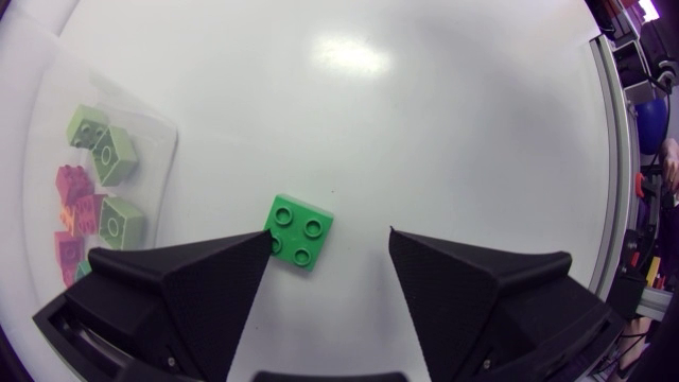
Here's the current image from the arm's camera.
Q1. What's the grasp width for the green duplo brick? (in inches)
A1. 1.2 in

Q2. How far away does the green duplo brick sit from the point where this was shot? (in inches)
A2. 4.7 in

